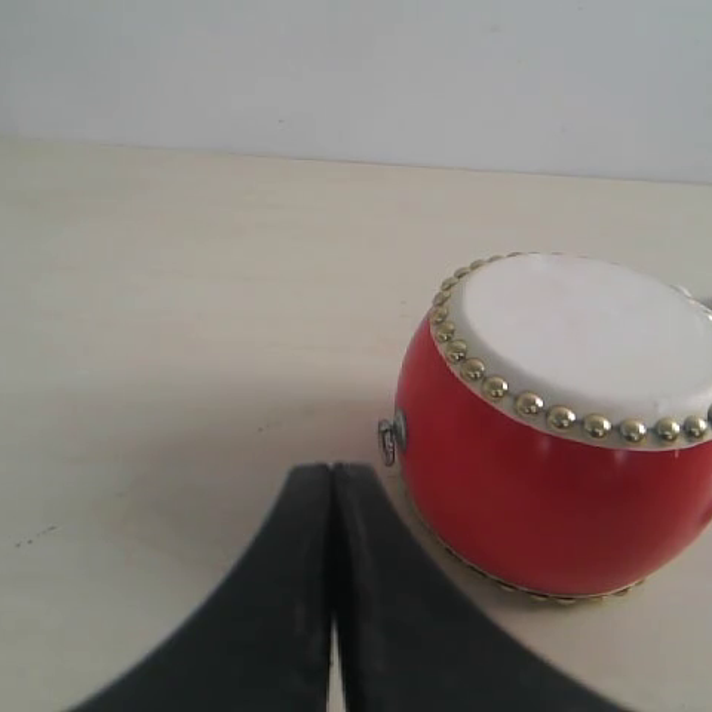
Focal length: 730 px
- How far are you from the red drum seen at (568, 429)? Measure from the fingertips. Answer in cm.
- Distance from the claw tips to the red drum seen at (568, 429) is estimated at 13.9cm.
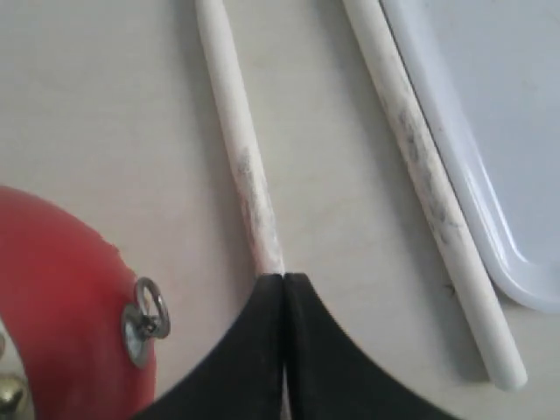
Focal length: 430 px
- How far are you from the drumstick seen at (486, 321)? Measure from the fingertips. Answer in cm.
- Distance from the claw tips to the drumstick seen at (486, 321) is estimated at 10.9cm.
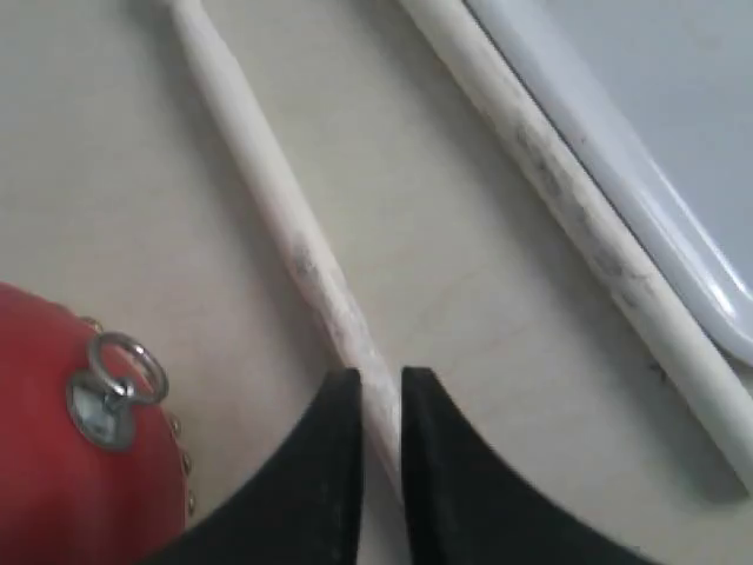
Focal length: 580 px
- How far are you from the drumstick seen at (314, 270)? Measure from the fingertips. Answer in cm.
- Distance from the claw tips to the drumstick seen at (314, 270) is estimated at 5.9cm.
